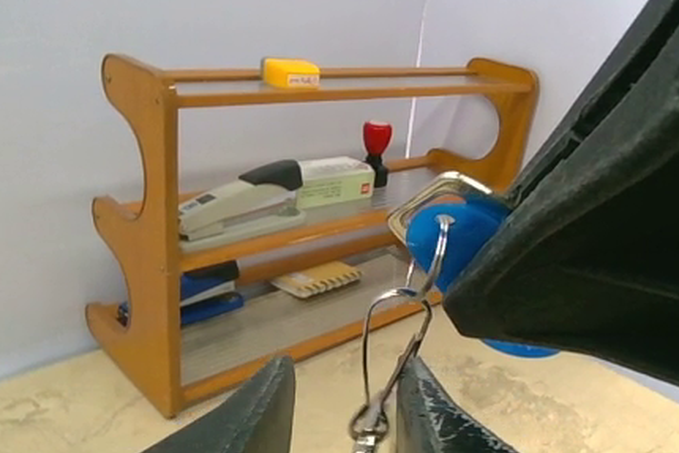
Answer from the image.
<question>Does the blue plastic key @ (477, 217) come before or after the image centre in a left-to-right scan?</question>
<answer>After</answer>
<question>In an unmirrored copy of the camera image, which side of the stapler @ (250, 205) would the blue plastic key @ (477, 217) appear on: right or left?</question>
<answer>Right</answer>
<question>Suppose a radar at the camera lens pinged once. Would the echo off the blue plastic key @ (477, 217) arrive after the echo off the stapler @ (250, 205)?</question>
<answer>No</answer>
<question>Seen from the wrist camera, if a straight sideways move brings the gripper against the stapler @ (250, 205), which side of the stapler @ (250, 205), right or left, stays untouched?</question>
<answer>Left</answer>
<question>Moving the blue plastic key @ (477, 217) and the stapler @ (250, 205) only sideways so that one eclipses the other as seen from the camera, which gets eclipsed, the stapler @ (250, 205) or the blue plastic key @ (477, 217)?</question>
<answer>The stapler</answer>
